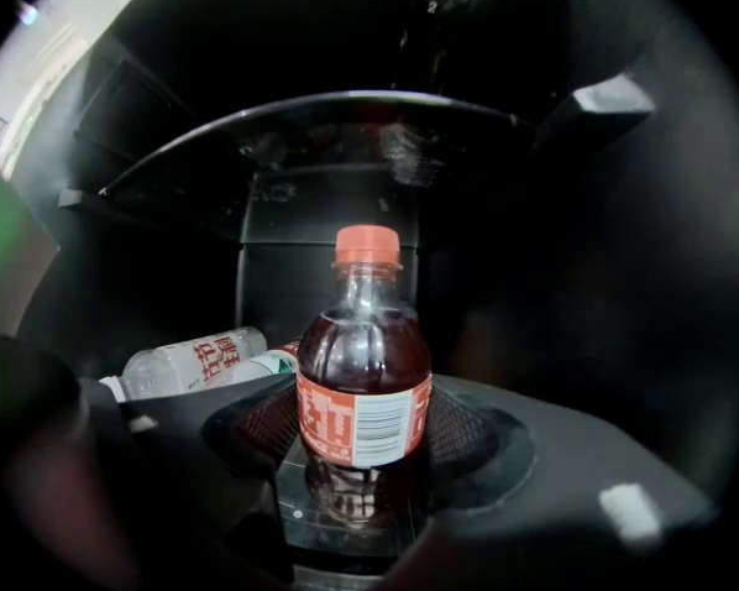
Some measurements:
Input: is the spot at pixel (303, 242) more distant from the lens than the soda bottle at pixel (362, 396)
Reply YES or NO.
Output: YES
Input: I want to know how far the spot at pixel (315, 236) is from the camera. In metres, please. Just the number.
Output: 0.275
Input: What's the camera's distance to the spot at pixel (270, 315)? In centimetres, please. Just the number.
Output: 28.3
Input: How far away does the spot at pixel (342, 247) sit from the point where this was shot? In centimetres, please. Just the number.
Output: 8.1
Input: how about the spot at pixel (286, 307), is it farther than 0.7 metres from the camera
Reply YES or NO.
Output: NO
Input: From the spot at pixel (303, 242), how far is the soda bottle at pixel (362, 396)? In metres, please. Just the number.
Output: 0.263
